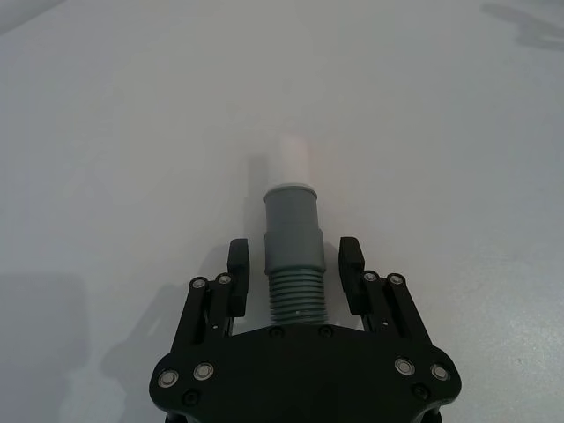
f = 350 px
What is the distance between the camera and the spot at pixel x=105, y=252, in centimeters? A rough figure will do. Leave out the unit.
16
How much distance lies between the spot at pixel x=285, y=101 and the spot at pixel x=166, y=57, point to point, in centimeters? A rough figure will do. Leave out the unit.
7
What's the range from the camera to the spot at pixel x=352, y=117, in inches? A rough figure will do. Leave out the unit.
7
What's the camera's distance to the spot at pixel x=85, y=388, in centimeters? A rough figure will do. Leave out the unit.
14
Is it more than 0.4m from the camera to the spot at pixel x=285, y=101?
No.
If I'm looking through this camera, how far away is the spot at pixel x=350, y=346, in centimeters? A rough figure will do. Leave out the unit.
11
